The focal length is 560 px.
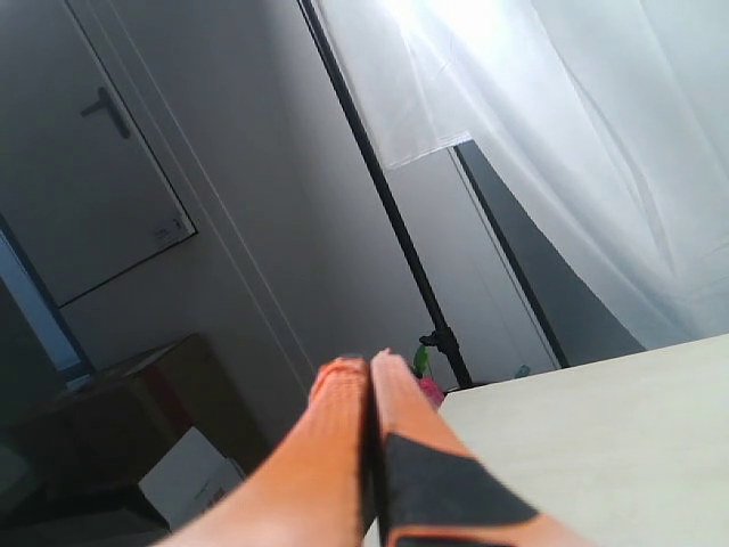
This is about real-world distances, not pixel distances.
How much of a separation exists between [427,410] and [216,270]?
1423 millimetres

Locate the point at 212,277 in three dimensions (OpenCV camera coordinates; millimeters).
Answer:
(-395, 79, 1474)

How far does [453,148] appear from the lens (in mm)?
1087

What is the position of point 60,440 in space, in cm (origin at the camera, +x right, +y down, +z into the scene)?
(-76.4, 48.9, 143.5)

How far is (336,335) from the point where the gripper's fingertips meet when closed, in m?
1.265

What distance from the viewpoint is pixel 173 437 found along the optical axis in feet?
4.331

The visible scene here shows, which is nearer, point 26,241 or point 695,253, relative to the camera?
point 695,253

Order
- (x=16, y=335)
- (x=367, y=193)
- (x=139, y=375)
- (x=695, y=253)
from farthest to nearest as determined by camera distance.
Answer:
(x=16, y=335) > (x=139, y=375) > (x=367, y=193) > (x=695, y=253)

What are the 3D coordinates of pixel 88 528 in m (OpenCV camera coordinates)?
(-0.592, 0.606, 1.222)

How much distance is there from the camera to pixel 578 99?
704mm

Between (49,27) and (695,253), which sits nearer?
(695,253)

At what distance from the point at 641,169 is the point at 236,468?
1053 millimetres

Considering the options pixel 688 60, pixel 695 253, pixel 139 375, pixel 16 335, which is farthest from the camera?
pixel 16 335

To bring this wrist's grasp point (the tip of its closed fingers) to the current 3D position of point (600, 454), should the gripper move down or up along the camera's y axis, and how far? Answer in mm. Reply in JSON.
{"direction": "down", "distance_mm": 163}

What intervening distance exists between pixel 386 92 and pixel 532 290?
0.512m

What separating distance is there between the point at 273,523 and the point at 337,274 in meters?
1.251

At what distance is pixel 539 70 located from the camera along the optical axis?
715 millimetres

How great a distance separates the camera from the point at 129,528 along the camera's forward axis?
1159 millimetres

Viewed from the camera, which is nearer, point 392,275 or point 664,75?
point 664,75

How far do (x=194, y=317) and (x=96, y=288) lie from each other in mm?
352

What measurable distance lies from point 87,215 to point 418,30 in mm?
1151

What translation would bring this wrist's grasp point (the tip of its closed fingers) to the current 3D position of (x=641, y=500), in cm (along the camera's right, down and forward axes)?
(22.4, 17.3, 33.9)

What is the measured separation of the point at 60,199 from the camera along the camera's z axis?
1.577 metres

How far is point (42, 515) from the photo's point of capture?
4.453 feet

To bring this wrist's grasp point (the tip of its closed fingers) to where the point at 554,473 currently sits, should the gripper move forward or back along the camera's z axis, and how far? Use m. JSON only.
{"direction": "forward", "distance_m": 0.419}

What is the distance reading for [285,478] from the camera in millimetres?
73

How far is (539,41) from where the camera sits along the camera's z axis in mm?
704
